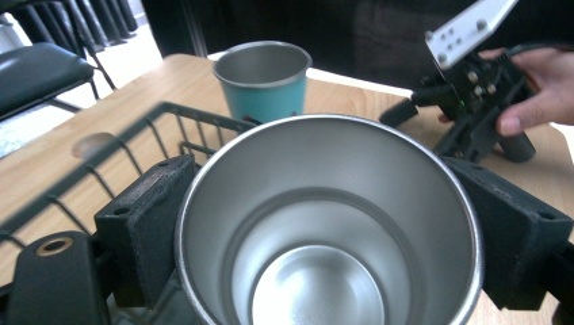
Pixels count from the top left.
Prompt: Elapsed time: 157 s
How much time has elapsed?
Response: 157 seconds

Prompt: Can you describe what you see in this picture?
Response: A metal cup is held between black gripper jaws above a dark wire basket on a wooden table, with a teal cup behind it and a hand holding a black device at the right.

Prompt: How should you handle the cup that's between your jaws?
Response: Keep a steady, gentle grip on its sides and hold it level so it doesn't slip or tip.

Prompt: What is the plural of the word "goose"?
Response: The plural of "goose" is "geese".

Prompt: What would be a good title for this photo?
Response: Gripping a Cup Above a Wire Basket.

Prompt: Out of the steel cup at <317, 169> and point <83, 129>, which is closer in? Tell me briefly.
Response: The steel cup at <317, 169> is closer to the camera.

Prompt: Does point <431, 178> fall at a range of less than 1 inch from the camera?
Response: no

